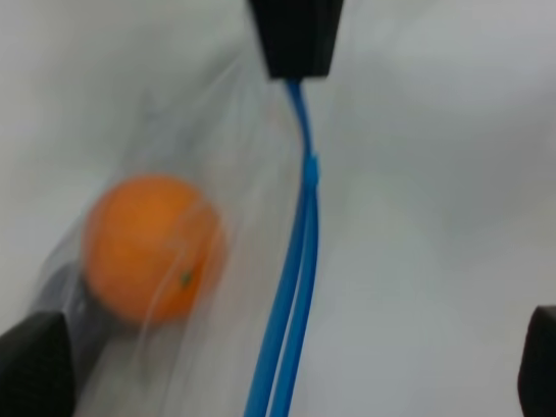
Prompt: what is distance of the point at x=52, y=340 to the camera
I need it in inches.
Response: 4.5

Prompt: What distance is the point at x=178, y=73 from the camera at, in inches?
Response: 17.5

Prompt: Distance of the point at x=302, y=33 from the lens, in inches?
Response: 9.7

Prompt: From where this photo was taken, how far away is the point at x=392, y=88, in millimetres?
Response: 376

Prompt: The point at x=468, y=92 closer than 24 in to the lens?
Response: yes

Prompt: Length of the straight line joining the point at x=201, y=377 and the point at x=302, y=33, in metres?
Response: 0.204

